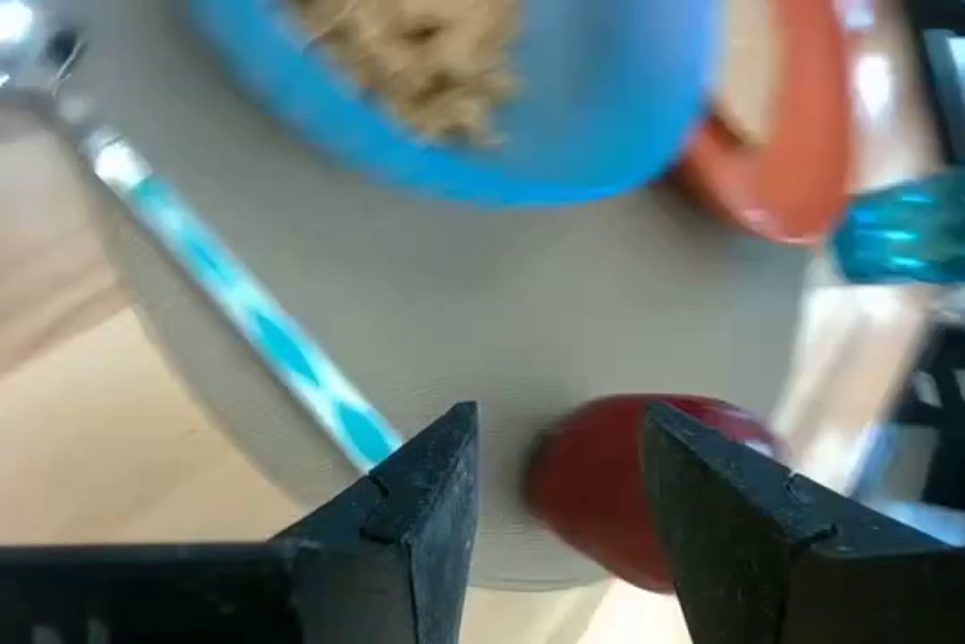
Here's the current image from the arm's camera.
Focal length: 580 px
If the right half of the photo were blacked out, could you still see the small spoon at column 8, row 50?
yes
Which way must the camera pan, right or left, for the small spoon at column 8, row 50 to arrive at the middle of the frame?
left
